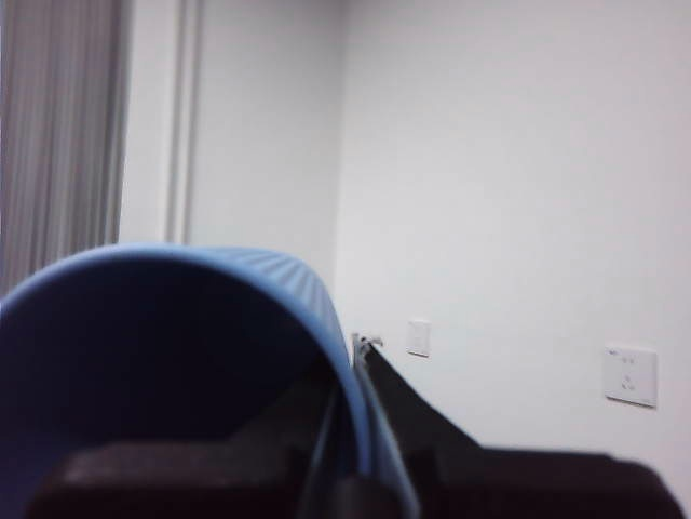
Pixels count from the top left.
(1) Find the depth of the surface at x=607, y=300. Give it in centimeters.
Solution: 95.1
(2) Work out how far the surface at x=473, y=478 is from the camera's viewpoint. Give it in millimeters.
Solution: 54
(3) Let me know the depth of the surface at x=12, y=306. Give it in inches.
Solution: 4.1
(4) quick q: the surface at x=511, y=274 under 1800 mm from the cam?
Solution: yes
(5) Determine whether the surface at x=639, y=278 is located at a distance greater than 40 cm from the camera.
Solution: yes
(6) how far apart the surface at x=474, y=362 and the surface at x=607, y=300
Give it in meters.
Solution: 0.358
